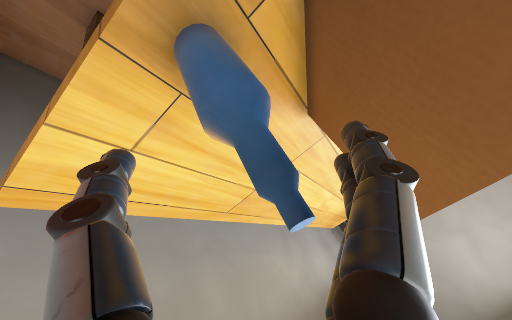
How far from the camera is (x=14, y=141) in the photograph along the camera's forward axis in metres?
0.53

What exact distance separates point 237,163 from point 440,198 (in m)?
0.35

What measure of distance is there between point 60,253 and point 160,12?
23.6 centimetres

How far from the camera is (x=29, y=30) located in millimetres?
663

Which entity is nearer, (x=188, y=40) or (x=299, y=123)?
(x=188, y=40)

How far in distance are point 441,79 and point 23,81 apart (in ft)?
3.60

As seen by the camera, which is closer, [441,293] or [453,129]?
[453,129]

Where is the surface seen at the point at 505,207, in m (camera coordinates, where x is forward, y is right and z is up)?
(2.235, 2.882, -0.549)

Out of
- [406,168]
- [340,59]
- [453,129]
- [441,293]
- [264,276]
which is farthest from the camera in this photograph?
[441,293]

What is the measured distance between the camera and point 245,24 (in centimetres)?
24.4

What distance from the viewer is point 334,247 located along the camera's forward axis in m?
2.36

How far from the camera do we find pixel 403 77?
0.18 meters

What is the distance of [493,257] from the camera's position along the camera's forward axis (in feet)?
7.14

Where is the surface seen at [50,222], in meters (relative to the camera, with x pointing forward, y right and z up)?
(0.067, -0.071, -0.021)

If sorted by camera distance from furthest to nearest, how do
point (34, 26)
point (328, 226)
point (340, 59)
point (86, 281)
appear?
point (328, 226)
point (34, 26)
point (340, 59)
point (86, 281)

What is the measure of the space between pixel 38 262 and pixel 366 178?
661 mm

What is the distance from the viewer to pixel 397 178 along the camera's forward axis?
6.8 centimetres

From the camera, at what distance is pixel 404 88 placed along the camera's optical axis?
7.18 inches

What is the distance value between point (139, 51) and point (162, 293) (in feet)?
2.11

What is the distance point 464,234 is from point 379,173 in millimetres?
3486

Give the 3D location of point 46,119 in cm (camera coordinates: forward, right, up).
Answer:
(23.1, -25.0, 4.8)

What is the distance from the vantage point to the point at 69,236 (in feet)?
0.20
